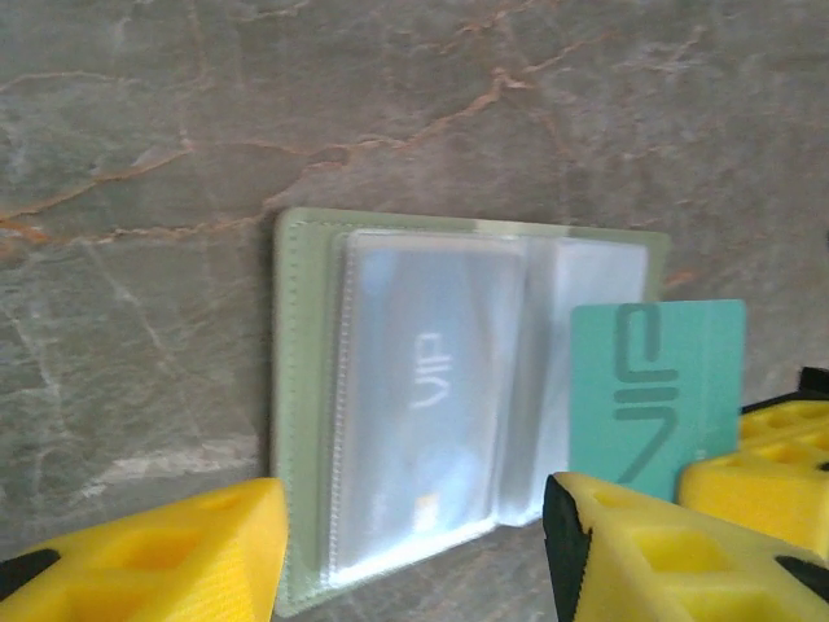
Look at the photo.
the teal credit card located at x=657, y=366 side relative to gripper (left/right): right
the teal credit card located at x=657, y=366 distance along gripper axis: 0.06m
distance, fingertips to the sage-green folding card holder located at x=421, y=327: 0.05m
